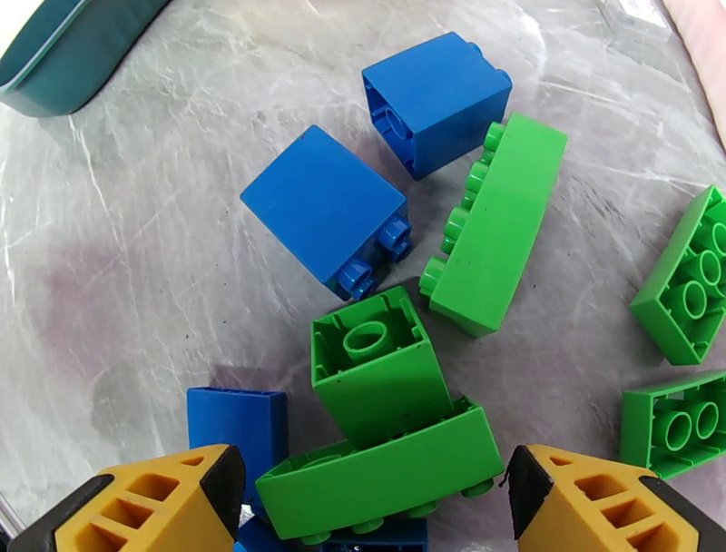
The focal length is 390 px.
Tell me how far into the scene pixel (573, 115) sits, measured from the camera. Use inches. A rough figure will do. 5 inches
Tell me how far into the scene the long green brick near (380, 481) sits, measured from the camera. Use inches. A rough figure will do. 3 inches
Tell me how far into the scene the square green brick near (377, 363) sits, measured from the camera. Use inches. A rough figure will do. 4 inches
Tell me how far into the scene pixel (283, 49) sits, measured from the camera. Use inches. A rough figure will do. 6 inches
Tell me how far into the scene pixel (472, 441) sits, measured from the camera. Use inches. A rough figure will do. 3 inches
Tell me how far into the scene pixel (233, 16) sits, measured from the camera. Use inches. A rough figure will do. 7 inches
